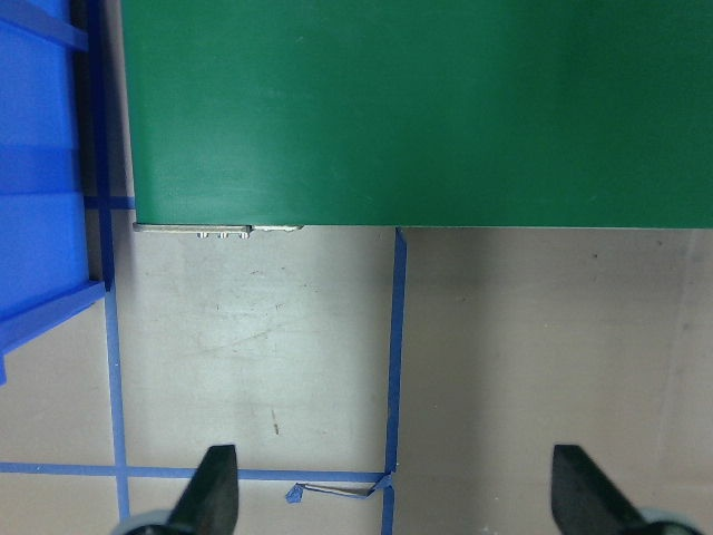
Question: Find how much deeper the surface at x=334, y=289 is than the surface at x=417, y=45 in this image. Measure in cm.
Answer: 10.4

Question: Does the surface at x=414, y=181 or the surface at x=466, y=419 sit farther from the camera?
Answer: surface at x=466, y=419

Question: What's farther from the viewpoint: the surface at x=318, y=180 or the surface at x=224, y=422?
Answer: surface at x=224, y=422

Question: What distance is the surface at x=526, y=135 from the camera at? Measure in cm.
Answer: 33.8

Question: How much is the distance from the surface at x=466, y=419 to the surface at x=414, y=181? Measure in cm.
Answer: 22.8

